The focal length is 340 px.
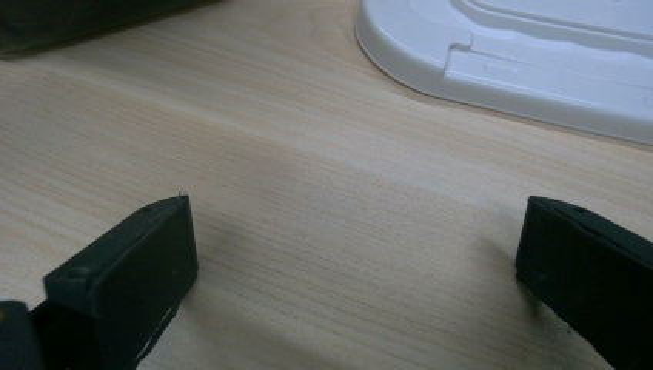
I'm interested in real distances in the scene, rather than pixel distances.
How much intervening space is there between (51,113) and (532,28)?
0.187 meters

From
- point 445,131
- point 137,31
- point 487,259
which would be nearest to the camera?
point 487,259

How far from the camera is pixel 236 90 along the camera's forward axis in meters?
0.128

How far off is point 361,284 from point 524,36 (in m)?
0.117

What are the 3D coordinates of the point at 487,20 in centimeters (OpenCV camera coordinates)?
(6.5, -6.6, 13.3)

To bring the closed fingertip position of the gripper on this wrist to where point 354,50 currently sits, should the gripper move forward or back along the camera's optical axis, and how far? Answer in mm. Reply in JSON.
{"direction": "forward", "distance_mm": 26}

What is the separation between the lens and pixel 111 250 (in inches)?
2.28

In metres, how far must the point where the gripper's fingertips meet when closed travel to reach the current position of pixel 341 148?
0.022

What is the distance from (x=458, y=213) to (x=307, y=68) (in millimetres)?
79

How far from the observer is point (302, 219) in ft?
0.343

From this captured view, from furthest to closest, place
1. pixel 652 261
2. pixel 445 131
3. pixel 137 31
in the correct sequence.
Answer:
pixel 137 31
pixel 445 131
pixel 652 261

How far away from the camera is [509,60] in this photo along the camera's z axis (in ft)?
0.408

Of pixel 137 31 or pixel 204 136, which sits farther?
pixel 137 31

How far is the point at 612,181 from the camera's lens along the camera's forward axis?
0.111 m

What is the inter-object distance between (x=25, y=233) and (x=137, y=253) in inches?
2.77

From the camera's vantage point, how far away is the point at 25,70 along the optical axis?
133 millimetres

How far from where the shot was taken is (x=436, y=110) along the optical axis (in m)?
0.124

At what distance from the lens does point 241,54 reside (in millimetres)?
137

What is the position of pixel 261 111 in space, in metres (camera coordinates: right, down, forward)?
(-0.024, -0.027, 0.124)

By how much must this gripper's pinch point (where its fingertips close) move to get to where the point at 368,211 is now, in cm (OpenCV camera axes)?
(0.5, 0.0, -0.7)

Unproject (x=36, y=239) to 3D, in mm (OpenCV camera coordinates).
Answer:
(-87, 16, 100)

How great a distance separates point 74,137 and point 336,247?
10.1 centimetres

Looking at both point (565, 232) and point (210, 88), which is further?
point (210, 88)

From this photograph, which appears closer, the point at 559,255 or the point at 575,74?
the point at 559,255

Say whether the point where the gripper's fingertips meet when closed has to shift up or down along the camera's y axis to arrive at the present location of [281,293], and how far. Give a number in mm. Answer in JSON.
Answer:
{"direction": "down", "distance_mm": 22}

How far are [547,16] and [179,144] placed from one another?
0.150 m

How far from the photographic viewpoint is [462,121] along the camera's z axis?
0.401 feet
